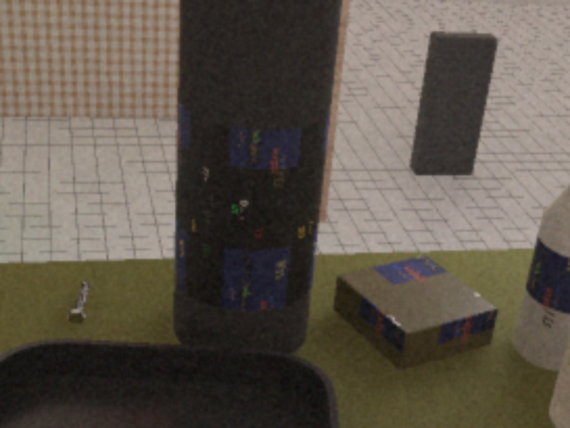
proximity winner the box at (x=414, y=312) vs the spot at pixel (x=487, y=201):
The box at (x=414, y=312).
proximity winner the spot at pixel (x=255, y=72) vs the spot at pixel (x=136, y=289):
The spot at pixel (x=255, y=72).
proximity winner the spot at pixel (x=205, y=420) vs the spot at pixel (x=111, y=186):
The spot at pixel (x=205, y=420).
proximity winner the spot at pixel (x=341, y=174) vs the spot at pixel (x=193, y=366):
The spot at pixel (x=193, y=366).
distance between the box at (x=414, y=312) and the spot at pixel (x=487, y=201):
176 centimetres.
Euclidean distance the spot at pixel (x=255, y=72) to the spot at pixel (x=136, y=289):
22 centimetres.
